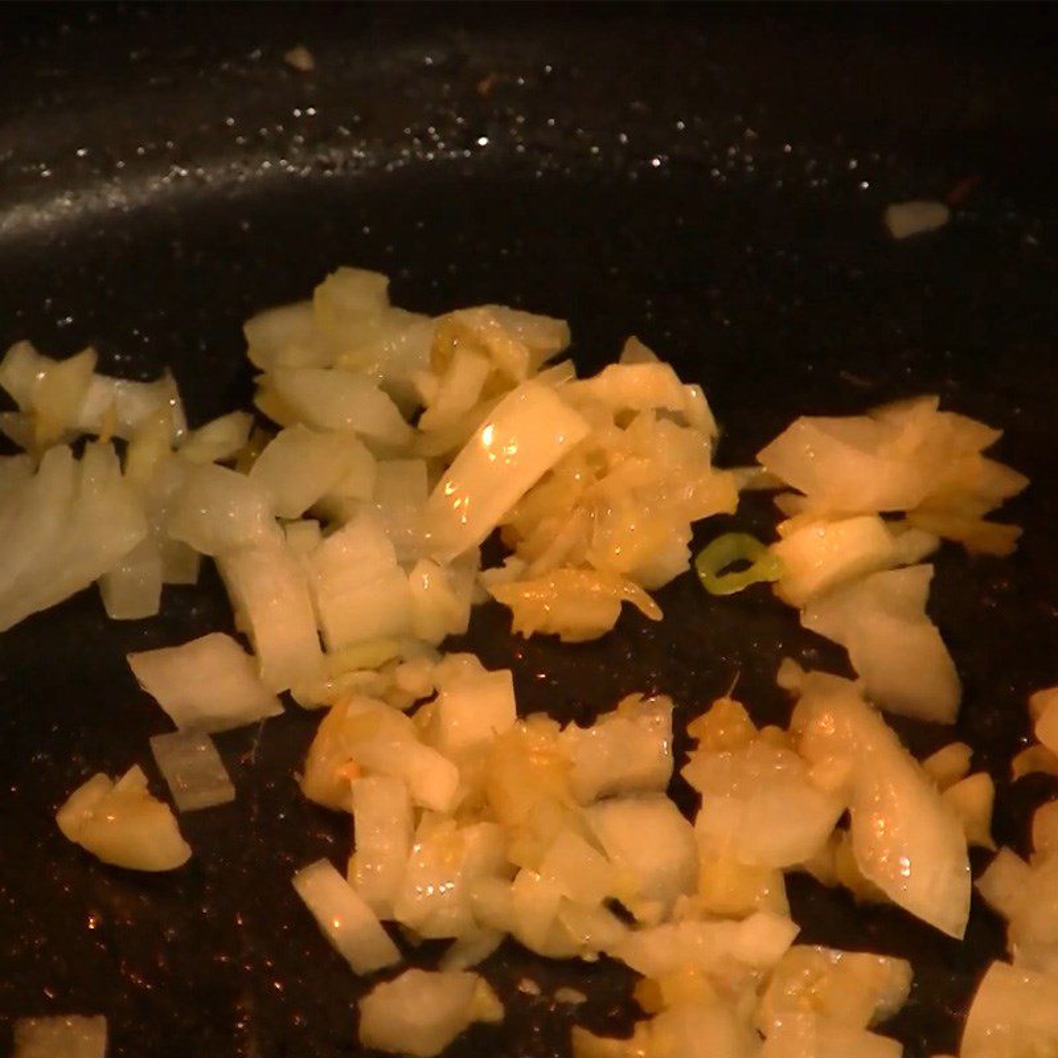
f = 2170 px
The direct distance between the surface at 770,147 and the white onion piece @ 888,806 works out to 3.2 in.
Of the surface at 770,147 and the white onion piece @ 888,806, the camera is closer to the white onion piece @ 888,806.
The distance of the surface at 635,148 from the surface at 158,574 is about 2.8 in.
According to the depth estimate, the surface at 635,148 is 8.9 in from the camera.
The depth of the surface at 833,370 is 8.1 in.
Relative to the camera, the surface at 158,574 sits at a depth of 7.5 in.
